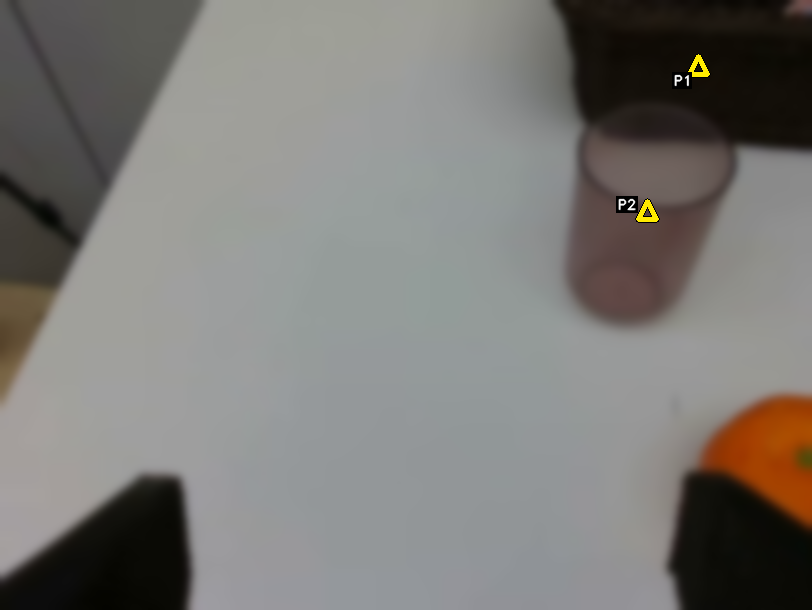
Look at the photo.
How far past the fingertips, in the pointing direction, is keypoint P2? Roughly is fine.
197 millimetres

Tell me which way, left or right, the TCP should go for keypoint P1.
Right

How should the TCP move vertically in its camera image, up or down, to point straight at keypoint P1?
Up

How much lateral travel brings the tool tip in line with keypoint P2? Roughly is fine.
Right by 91 millimetres

